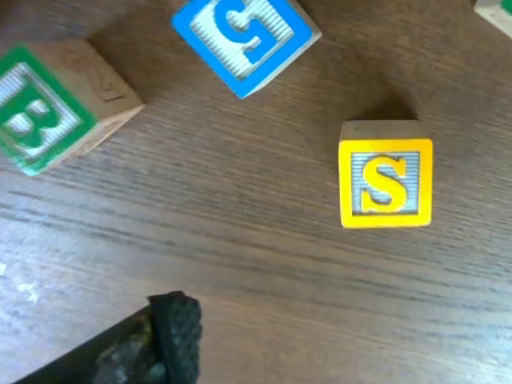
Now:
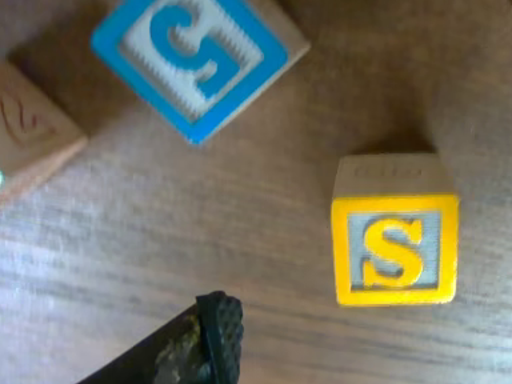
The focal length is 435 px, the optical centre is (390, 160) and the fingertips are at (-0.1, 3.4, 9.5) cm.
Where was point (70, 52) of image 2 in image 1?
[136, 37]
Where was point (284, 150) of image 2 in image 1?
[300, 115]
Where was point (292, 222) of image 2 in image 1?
[303, 174]
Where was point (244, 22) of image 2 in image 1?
[281, 9]
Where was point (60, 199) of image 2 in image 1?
[116, 155]
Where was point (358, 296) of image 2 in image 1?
[357, 220]
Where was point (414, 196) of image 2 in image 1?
[400, 139]
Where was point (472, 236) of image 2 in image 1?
[446, 188]
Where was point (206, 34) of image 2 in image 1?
[253, 17]
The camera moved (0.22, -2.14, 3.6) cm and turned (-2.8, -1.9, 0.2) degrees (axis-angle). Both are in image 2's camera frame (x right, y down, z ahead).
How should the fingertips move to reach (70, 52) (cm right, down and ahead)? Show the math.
In image 1: (136, 37)
Lens distortion: small
With the camera's turn undone = (136, 37) rotated by (2.8, 1.9, -0.2) degrees = (151, 17)
Shift in x = 151 − 70 = 81 px
Pixels from centre = 151 − 390 = -239 px
Depth = (focal length × move right − pixels from centre × move ahead) / shift = (435 × 0.22 − (-239) × 3.6) / 81 = (95.7 − (-860.4)) / 81 = 956.1 / 81 = 11.8 cm
Right of the camera = (x − centre x) × depth / focal length = (70 − 390) × 11.8 / 435 = -8.7 cm
Down from the camera = (y − centre y) × depth / focal length = (52 − 160) × 11.8 / 435 = -2.9 cm
From the fingertips = (right, down, depth) − fingertips = (-8.7, -2.9, 11.8) − (-0.1, 3.4, 9.5) = (-8.6, -6.3, 2.3) cm
Is that point where the fingertips would close? no
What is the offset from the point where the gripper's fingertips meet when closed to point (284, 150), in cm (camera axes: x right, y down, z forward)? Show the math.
In image 1: (300, 115)
Lens distortion: small
With the camera's turn undone = (300, 115) rotated by (2.8, 1.9, -0.2) degrees = (314, 94)
Shift in y = 94 − 150 = -56 px
Pixels from centre = 94 − 160 = -66 px
Depth = (focal length × move down − pixels from centre × move ahead) / shift = (435 × (-2.14) − (-66) × 3.6) / (-56) = (-930.9 − (-237.6)) / (-56) = -693.3 / (-56) = 12.4 cm
Right of the camera = (x − centre x) × depth / focal length = (284 − 390) × 12.4 / 435 = -3.0 cm
Down from the camera = (y − centre y) × depth / focal length = (150 − 160) × 12.4 / 435 = -0.3 cm
From the fingertips = (right, down, depth) − fingertips = (-3.0, -0.3, 12.4) − (-0.1, 3.4, 9.5) = (-2.9, -3.7, 2.9) cm
Is that point where the fingertips would close? no
